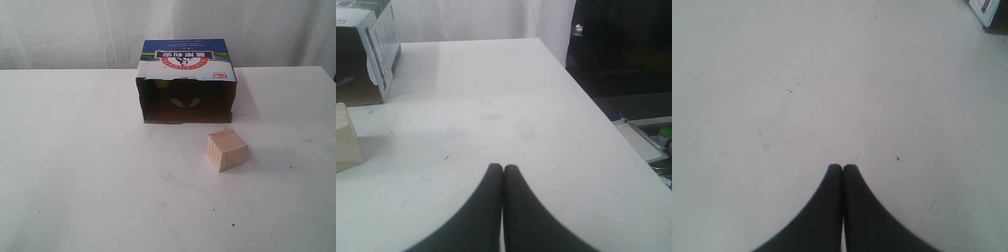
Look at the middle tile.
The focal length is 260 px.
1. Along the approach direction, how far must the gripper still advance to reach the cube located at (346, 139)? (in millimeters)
179 mm.
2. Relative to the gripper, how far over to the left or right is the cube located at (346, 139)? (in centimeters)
Left: 18.3 cm.
